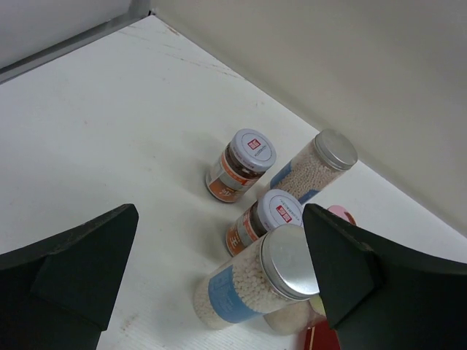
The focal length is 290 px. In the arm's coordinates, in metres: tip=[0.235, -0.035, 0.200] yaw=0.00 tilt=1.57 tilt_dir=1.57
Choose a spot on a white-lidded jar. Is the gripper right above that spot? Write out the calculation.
White-lidded jar: pixel (278, 208)
Where the gripper would land: (130, 304)
Error right in the image: about 0.118 m
Error up in the image: about 0.092 m
Image right, in the arm's axes = (cos(yaw), sin(yaw)) = (cos(0.00), sin(0.00)) = (1.000, 0.000)
Image up, in the arm's axes = (-sin(yaw), cos(yaw)) = (0.000, 1.000)
Move = error right * image right + error up * image up = 0.118 * (1.000, 0.000) + 0.092 * (0.000, 1.000) = (0.118, 0.092) m
Target = tip + move = (0.235, -0.035) + (0.118, 0.092) = (0.353, 0.057) m
Length of the move = sqrt(0.118^2 + 0.092^2) = 0.150 m
Lined up (within 0.02 m)? 0.150 >= 0.02, so no
